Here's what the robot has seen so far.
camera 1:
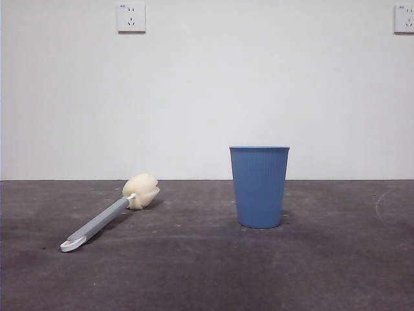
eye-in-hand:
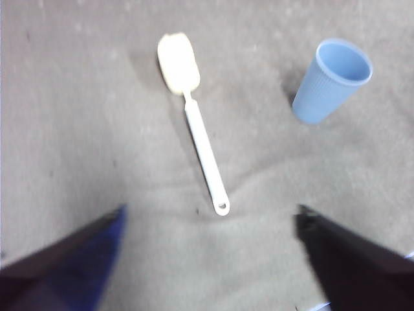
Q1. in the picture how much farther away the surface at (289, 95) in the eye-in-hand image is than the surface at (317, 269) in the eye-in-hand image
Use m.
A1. 0.391m

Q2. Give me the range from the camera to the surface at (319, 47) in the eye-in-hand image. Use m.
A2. 0.413m

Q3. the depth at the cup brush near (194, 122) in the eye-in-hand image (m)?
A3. 0.414m

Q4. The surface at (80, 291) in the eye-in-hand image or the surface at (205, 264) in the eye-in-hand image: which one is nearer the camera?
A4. The surface at (80, 291) in the eye-in-hand image

